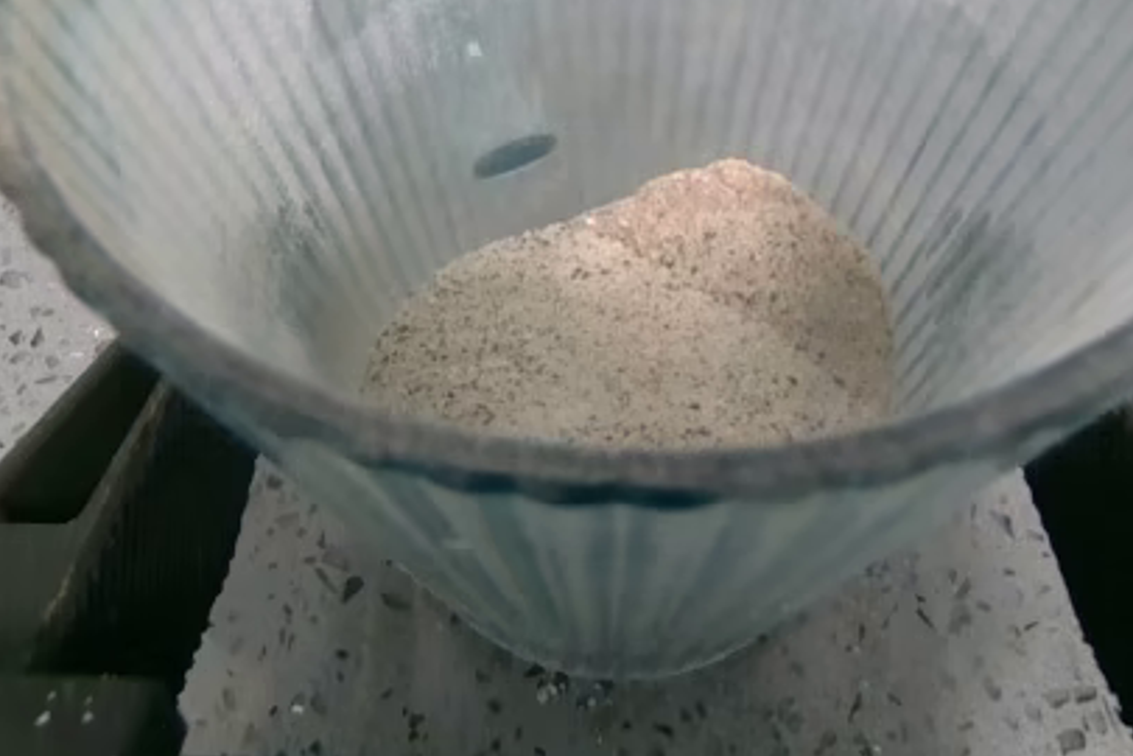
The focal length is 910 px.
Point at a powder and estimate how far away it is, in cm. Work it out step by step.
Location: (670, 323)
Opposite edges: (407, 303), (882, 303)
Apparent size = 882 - 407 = 475 px
Real size ≈ 8.1 cm
Depth = focal length × real size / apparent size = 910 × 8.1 / 475 = 15.5 cm
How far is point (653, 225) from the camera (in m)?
0.164
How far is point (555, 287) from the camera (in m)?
0.160
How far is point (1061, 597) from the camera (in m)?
0.134
